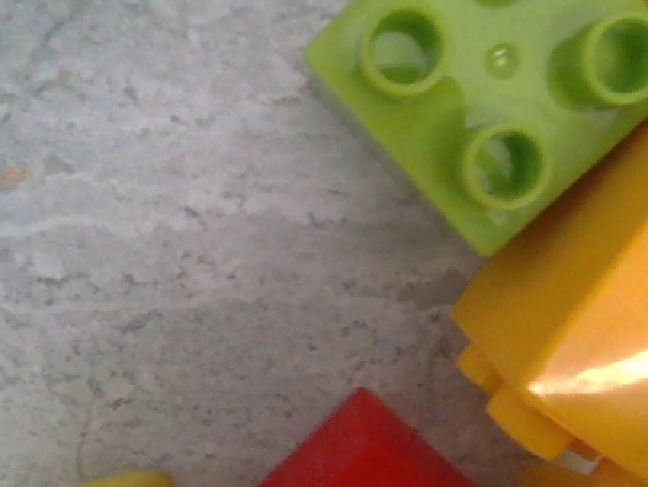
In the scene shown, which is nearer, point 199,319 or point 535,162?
point 535,162

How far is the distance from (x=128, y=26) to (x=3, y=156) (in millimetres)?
26

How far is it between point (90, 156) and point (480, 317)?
5.9 cm

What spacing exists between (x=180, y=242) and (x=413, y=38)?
44mm

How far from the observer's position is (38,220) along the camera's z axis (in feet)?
0.277

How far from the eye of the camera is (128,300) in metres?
0.086

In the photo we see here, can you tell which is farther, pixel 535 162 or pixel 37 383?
pixel 37 383

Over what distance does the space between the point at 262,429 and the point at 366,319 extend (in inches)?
0.96

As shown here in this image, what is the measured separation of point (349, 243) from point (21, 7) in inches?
2.20

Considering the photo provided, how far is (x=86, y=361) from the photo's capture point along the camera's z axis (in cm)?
8.7

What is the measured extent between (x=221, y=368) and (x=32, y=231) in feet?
0.113

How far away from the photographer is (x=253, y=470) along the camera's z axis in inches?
3.53

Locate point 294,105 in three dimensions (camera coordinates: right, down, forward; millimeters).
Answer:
(-4, -19, 82)

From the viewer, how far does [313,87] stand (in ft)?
0.269

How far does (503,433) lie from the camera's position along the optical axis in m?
0.089

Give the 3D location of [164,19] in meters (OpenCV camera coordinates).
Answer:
(-0.022, -0.031, 0.081)

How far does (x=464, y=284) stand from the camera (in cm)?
8.6

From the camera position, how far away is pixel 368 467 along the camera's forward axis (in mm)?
64

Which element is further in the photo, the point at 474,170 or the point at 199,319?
the point at 199,319

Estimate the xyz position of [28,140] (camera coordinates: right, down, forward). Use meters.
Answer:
(-0.042, -0.015, 0.083)

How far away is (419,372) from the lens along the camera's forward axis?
0.088 meters
